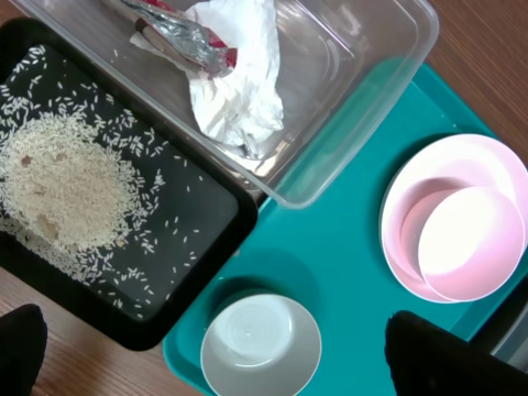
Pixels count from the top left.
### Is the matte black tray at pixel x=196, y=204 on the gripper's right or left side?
Left.

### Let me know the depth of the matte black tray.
Approx. 36 centimetres.

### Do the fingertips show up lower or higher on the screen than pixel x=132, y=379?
Higher.

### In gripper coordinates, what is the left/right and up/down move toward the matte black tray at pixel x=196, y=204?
Left by 2 centimetres; down by 9 centimetres.

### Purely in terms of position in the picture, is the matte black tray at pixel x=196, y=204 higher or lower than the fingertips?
Higher.

